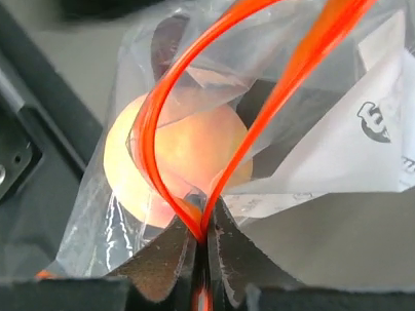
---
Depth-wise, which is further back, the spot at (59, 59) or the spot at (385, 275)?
The spot at (59, 59)
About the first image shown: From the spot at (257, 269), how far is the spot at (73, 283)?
Approx. 53 millimetres
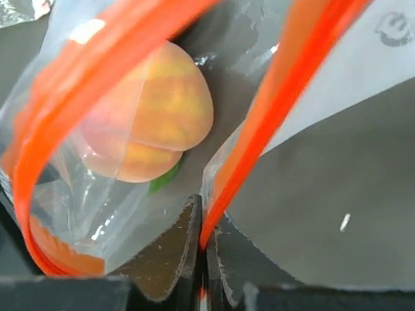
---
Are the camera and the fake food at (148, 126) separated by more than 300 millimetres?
No
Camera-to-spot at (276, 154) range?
Approx. 195 millimetres
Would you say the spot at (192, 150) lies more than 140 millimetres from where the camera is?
Yes
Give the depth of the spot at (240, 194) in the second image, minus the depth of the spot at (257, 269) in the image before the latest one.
122 millimetres
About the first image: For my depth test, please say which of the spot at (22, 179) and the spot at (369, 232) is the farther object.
The spot at (22, 179)
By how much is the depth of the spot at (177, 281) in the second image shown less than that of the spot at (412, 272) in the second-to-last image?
123 millimetres
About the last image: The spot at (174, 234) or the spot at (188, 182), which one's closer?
The spot at (174, 234)
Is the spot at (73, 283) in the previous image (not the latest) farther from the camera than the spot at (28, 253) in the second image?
No
